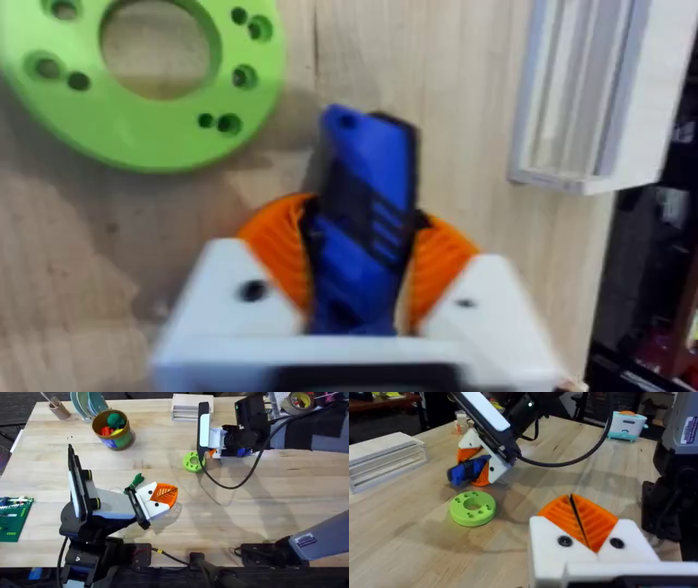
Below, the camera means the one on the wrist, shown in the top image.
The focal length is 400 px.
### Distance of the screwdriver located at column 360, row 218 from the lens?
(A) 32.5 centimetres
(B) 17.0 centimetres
B

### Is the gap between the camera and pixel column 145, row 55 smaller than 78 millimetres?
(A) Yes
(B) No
B

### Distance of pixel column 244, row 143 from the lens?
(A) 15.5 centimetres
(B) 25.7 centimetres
A

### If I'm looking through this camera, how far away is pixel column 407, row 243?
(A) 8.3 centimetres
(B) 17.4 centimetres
B

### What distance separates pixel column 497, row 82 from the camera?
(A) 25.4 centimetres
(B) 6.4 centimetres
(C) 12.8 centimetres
A

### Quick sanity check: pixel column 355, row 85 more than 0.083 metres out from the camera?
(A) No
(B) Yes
B

